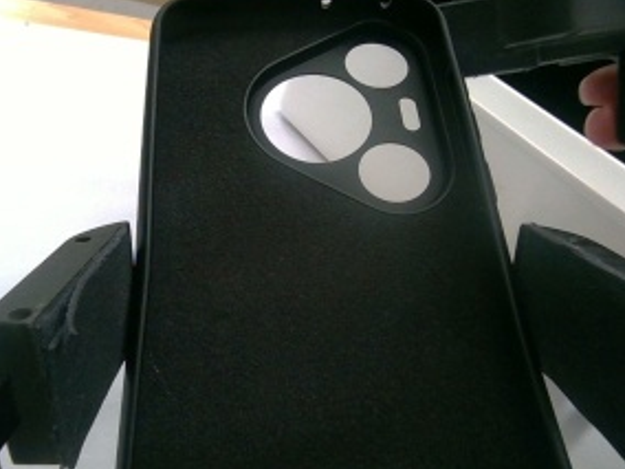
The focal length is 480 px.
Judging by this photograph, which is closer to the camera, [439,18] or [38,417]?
[38,417]

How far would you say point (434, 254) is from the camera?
0.095 m

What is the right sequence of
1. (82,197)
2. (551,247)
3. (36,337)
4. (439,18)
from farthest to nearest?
(82,197)
(439,18)
(551,247)
(36,337)

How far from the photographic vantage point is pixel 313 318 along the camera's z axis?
8.9 cm

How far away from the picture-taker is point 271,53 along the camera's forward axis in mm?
119

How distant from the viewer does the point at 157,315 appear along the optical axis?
85 mm

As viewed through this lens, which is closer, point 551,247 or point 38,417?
point 38,417

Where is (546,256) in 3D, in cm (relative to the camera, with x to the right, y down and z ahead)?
(3.9, 0.4, 8.4)

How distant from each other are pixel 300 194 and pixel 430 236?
2.8cm

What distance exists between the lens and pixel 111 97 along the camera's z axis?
29.3cm

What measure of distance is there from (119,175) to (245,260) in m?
0.176

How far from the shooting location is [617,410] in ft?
0.233

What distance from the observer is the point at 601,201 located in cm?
23.2

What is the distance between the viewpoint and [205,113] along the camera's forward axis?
105 mm

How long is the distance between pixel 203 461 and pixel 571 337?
0.063 metres

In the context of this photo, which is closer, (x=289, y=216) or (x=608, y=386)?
(x=608, y=386)

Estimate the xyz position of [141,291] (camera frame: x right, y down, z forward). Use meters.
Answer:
(-0.032, 0.011, 0.087)

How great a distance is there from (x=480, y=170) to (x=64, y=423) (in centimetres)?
8.8

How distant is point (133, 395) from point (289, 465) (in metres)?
0.029

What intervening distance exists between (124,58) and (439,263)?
0.324 meters

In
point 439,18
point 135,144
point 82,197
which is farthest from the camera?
point 135,144

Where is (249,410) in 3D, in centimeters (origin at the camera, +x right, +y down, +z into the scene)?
(-1.1, 3.0, 8.0)

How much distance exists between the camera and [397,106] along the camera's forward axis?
114mm
